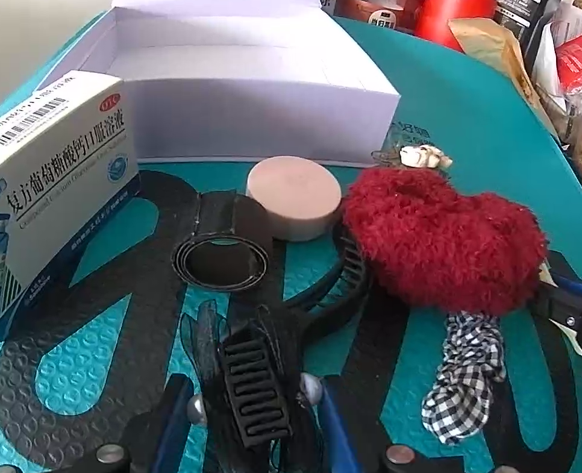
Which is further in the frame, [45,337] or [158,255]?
[158,255]

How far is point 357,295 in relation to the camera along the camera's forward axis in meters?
0.16

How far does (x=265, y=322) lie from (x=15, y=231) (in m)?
0.11

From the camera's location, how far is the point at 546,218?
0.906ft

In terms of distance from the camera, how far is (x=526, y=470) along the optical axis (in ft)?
0.42

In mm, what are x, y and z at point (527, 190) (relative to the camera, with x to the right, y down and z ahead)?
(224, -50, 299)

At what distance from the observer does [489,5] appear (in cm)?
39.9

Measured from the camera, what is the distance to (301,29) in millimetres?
377

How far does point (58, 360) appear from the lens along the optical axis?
0.428 ft

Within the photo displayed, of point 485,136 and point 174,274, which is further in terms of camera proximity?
point 485,136

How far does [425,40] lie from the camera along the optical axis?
0.44 meters

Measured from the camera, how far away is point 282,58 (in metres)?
0.36

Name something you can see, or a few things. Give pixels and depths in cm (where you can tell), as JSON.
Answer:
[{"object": "black headband", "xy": [344, 285], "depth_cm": 16.5}, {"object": "pink round tin", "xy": [293, 195], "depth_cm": 19.3}, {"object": "medicine carton", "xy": [33, 195], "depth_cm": 12.7}, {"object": "black mesh-bow clip", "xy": [257, 400]}, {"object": "checked scrunchie", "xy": [466, 375], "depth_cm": 13.1}, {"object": "red fuzzy scrunchie", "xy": [443, 237], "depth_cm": 14.8}]

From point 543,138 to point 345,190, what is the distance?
14.33 inches

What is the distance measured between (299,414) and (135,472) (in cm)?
5.3

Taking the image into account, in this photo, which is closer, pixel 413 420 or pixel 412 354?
pixel 413 420

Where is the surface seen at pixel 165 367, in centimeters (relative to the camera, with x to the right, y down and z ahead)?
(-5.1, 5.4, 14.0)

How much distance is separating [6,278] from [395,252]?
0.556 ft
